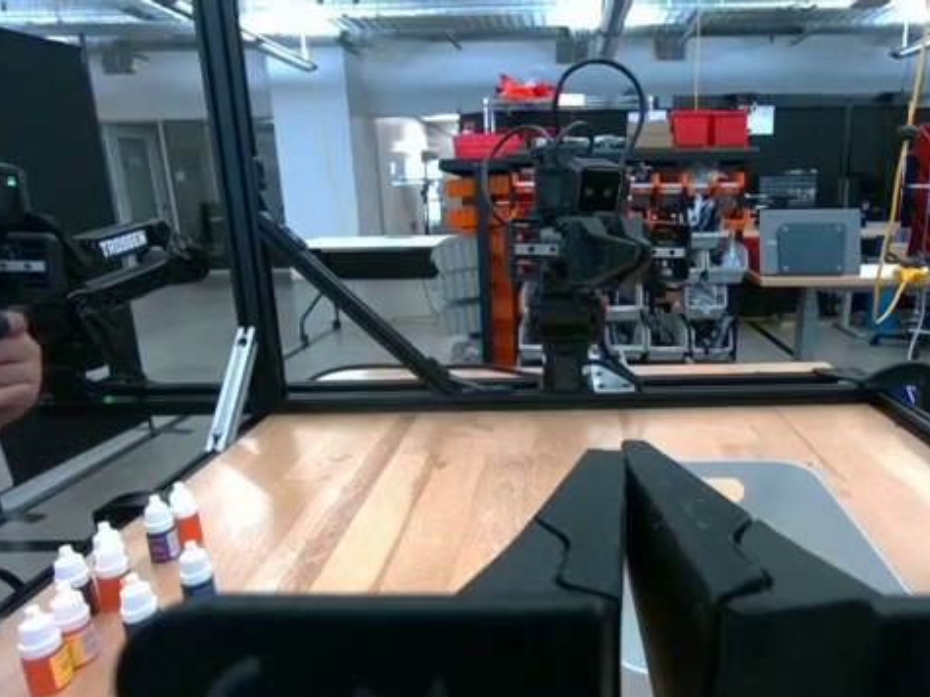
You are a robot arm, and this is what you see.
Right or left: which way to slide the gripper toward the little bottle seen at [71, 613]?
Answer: For the little bottle seen at [71, 613], it's left.
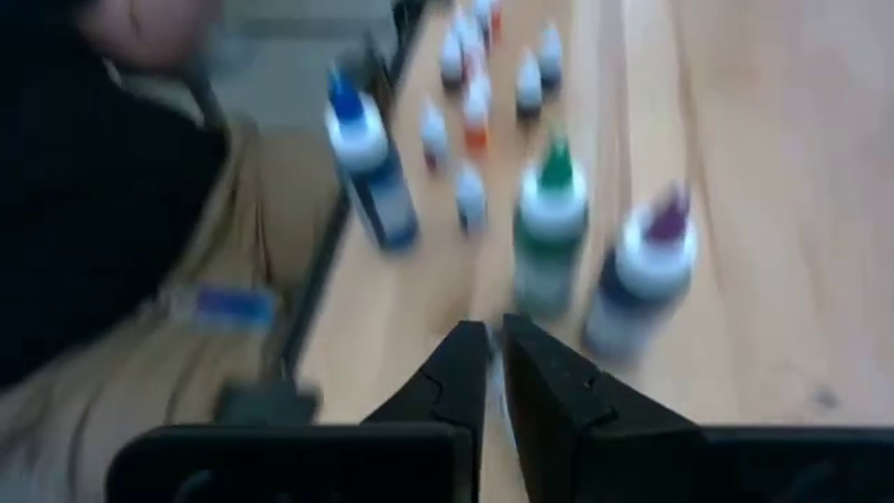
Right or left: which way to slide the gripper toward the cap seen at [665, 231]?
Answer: For the cap seen at [665, 231], it's right.
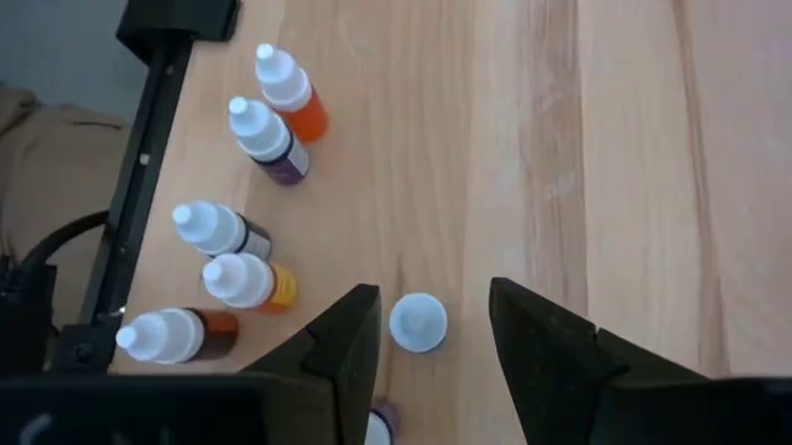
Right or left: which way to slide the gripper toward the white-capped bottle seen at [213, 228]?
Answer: For the white-capped bottle seen at [213, 228], it's left.
